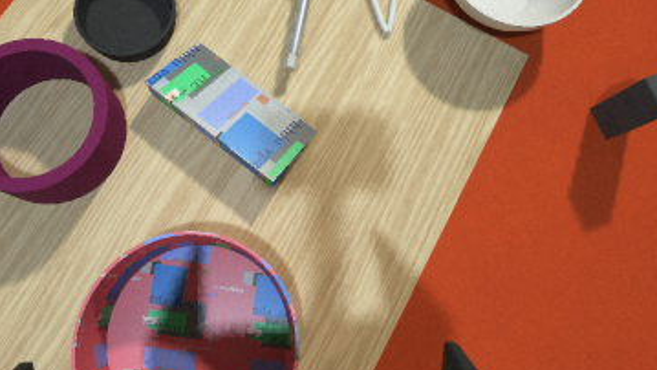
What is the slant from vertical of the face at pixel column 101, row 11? 90 degrees
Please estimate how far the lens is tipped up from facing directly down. 12 degrees
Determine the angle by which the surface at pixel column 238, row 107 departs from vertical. 64 degrees
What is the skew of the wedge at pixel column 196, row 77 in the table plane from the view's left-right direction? 37 degrees
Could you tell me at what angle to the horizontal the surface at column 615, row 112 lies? 90 degrees
